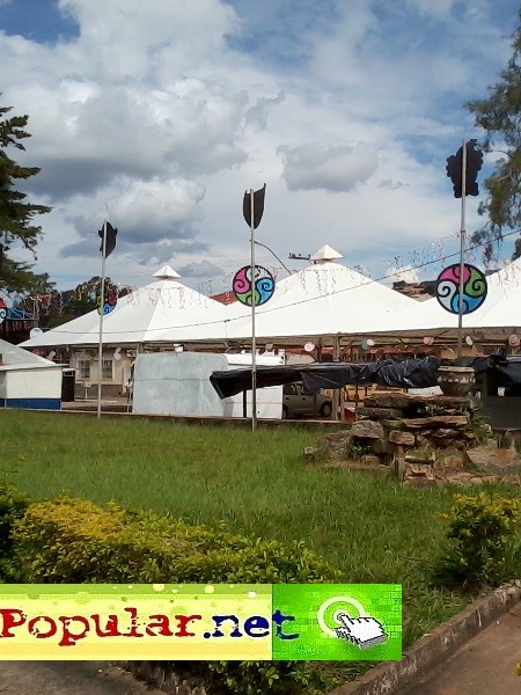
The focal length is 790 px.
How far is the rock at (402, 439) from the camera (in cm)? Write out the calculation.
Edges: (388, 437), (415, 439)
Physical span ≈ 30.5 cm
Span in the image = √((415 − 388)² + (439 − 437)²) = 27 px
Depth = focal length × physical span ÷ span in the image = 790 × 30.5 ÷ 27 = 892.4 cm
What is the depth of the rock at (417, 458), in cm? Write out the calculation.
Edges: (404, 455), (434, 458)
Physical span ≈ 31.5 cm
Span in the image = √((434 − 404)² + (458 − 455)²) = 30 px
Depth = focal length × physical span ÷ span in the image = 790 × 31.5 ÷ 30 = 829.5 cm
